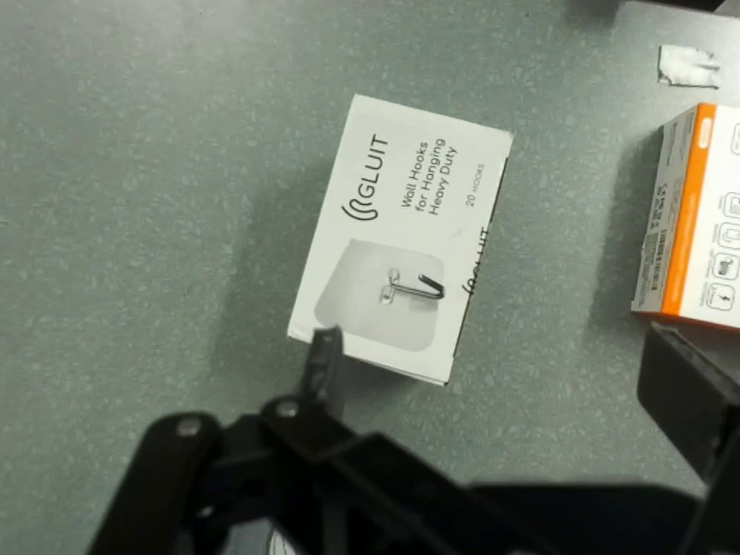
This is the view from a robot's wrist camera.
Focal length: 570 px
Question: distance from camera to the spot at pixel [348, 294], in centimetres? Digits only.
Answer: 28.9

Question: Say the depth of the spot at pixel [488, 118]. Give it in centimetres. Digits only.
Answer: 38.0

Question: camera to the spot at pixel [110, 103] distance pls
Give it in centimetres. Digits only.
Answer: 40.3

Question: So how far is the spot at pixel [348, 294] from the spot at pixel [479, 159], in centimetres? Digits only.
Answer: 9.6

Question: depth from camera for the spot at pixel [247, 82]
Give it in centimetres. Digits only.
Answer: 39.6

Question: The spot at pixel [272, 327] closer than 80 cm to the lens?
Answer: Yes

